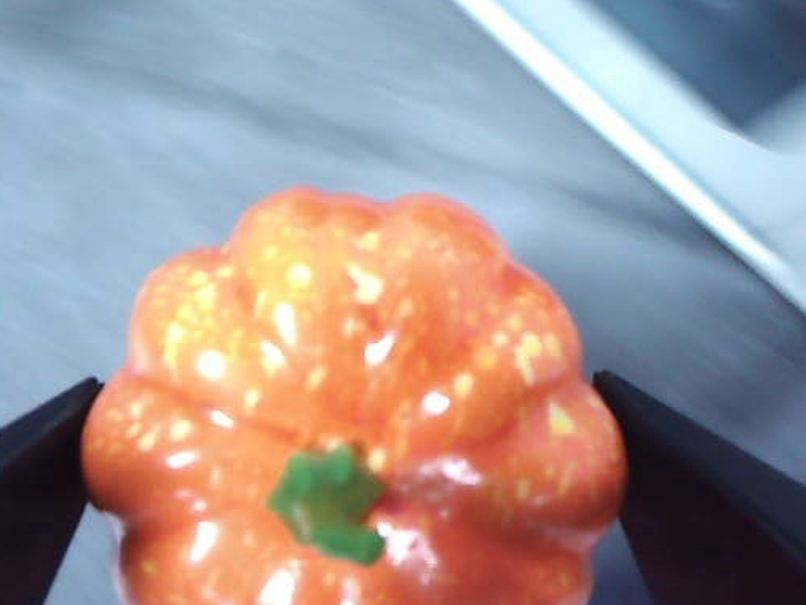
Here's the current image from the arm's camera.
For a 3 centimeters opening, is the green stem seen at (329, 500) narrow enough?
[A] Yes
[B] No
A

